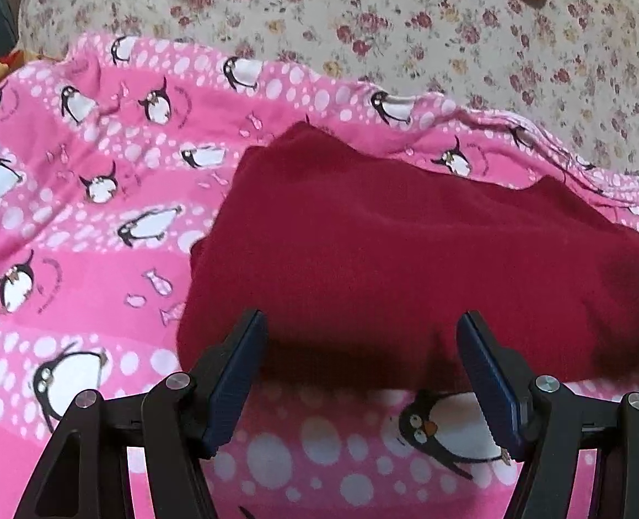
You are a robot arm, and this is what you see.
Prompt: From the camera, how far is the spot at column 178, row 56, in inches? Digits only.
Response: 13.6

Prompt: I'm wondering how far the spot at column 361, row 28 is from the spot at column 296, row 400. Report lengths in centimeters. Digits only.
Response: 42.9

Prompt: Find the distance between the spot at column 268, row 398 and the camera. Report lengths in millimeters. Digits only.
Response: 146

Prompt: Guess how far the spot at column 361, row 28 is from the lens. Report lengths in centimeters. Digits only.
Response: 36.5

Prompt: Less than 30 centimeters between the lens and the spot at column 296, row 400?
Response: yep

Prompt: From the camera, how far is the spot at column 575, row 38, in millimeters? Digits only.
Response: 356

